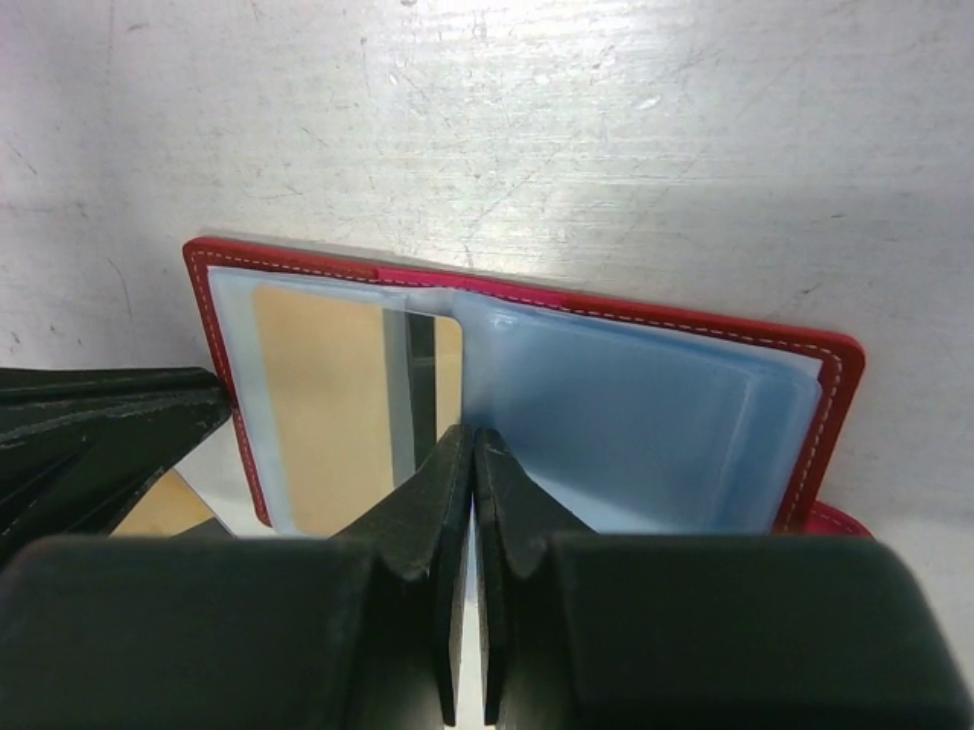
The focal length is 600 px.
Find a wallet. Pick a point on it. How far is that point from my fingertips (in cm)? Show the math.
Where the fingertips would meet: at (472, 438), depth ≈ 14.9 cm
Wallet: at (661, 418), depth ≈ 12.8 cm
Ahead = object depth - fingertip depth = 12.8 - 14.9 = -2.1 cm
Right of the fingertips ≈ 4.1 cm
Down from the fingertips ≈ -0.7 cm
Straight-line distance = √(ahead² + right² + down²) = √((-2.1)² + 4.1² + (-0.7)²) = 4.7 cm
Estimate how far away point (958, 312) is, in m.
0.103
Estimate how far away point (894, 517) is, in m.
0.126
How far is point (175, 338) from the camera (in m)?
0.181
